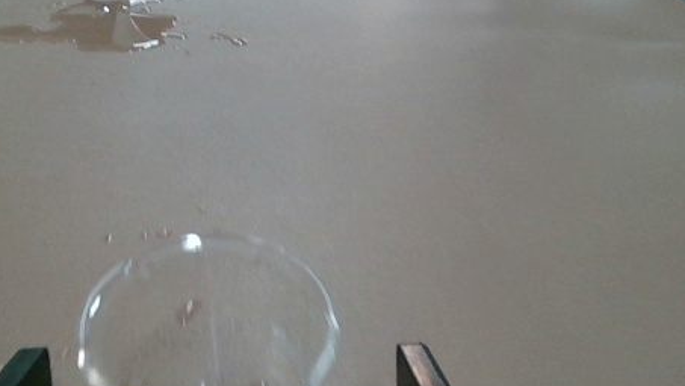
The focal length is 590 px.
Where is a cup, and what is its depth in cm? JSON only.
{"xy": [209, 333], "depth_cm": 18.5}
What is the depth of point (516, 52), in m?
0.396
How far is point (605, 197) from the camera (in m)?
0.252
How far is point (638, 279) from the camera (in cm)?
20.9
